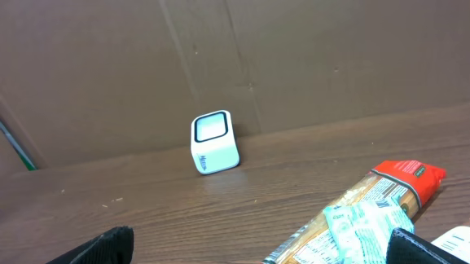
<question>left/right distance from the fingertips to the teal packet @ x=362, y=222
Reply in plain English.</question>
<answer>Something like 101 millimeters to the right.</answer>
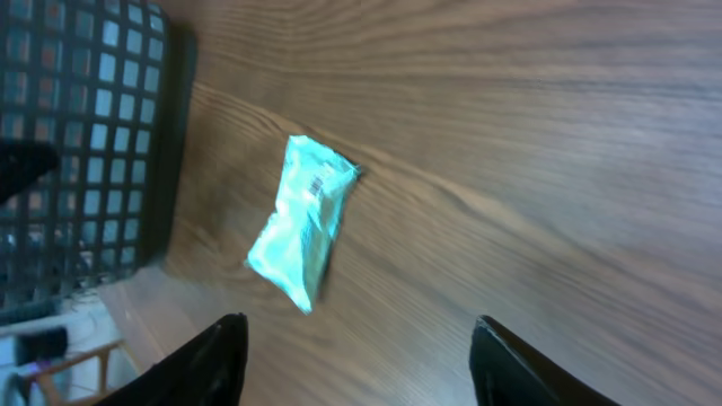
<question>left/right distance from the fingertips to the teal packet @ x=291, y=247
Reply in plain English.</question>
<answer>Something like 55 millimeters to the left.</answer>
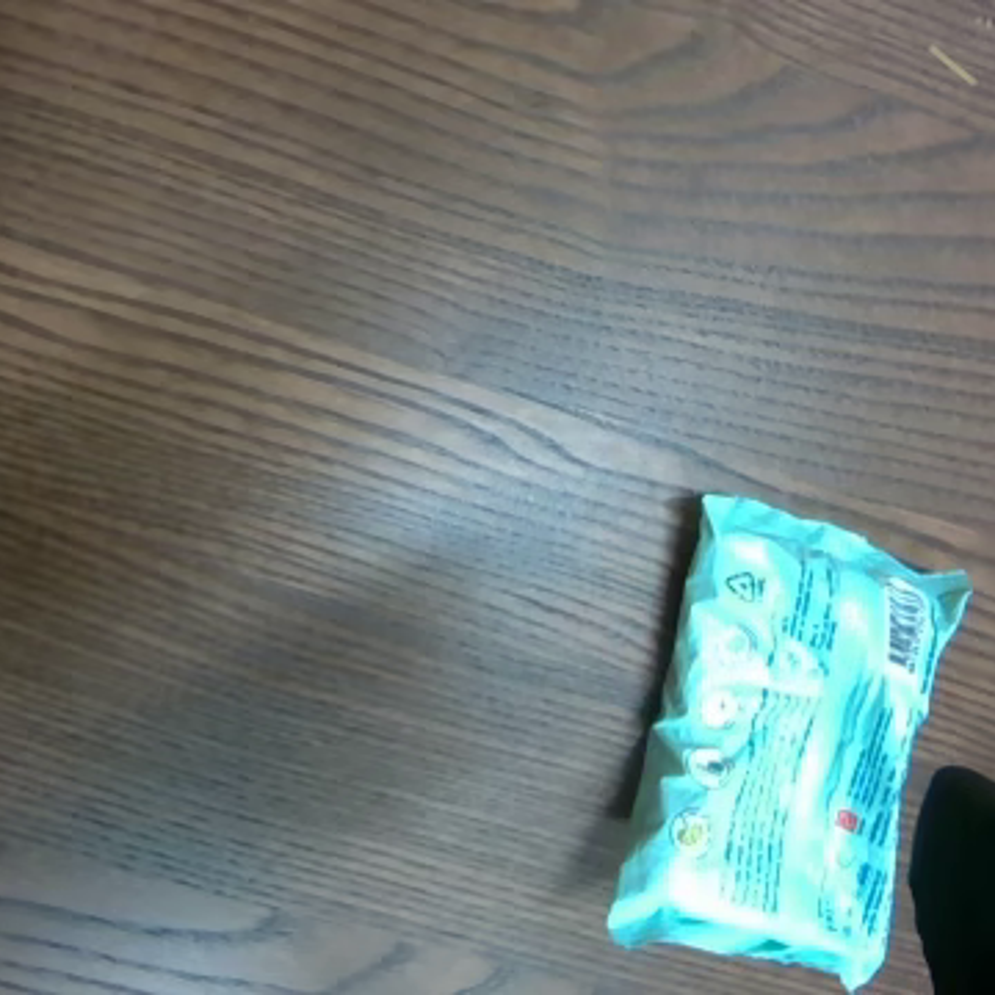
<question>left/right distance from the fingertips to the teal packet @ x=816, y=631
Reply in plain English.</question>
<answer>Something like 109 millimeters to the right.</answer>
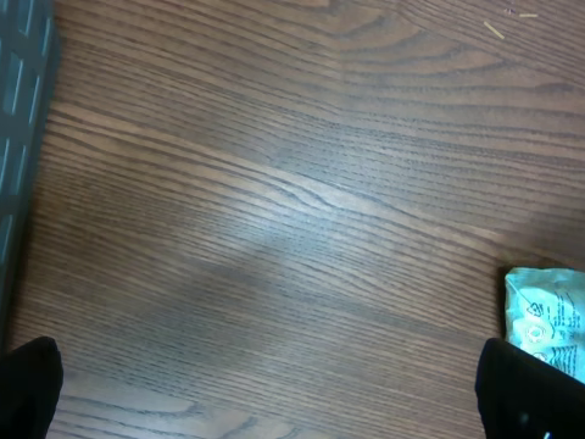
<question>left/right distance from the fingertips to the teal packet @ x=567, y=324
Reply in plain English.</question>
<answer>Something like 191 millimeters to the right.</answer>
